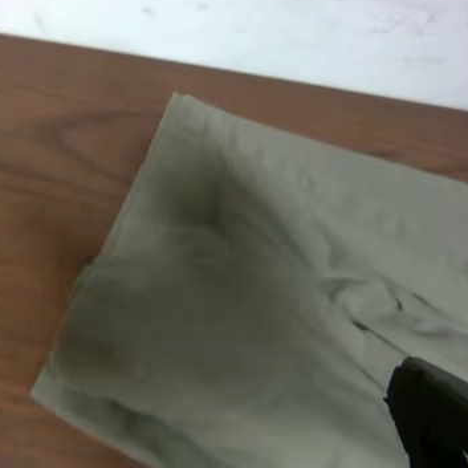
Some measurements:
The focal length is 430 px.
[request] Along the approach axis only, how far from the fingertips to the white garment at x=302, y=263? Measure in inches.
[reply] 7.7
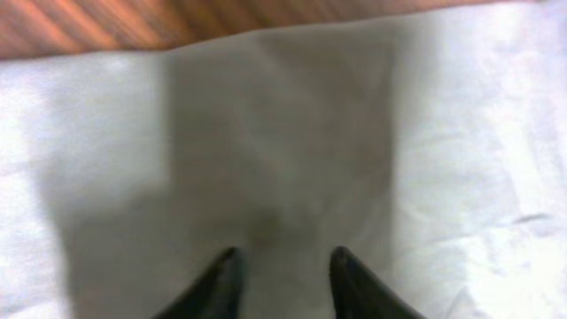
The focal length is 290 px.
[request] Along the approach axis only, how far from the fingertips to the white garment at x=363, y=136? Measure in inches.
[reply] 1.7
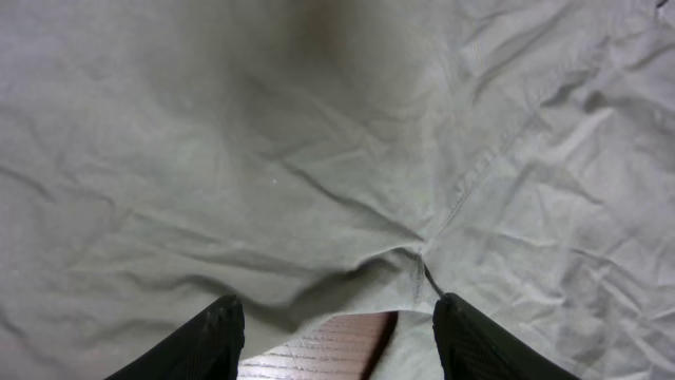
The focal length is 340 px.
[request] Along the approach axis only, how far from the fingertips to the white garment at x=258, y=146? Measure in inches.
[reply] 5.1
